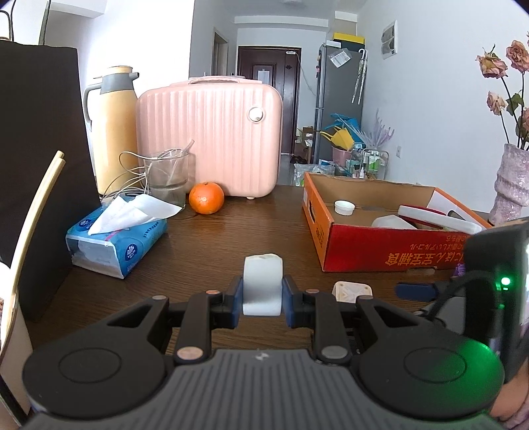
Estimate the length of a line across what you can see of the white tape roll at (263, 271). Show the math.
Actual span ~ 3.7 cm
Edge pixels: (262, 316), (263, 254)
Span in pixels = sqrt((263 - 262)**2 + (316 - 254)**2) = 62 px
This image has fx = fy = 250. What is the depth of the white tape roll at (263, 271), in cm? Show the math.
Depth = focal length * actual span / span in pixels = 250 * 3.7 / 62 = 14.9 cm
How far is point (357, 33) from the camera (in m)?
2.558
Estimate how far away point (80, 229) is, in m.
0.258
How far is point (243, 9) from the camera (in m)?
3.020
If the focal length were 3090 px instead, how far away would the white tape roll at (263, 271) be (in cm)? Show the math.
Depth = focal length * actual span / span in pixels = 3090 * 3.7 / 62 = 184.4 cm
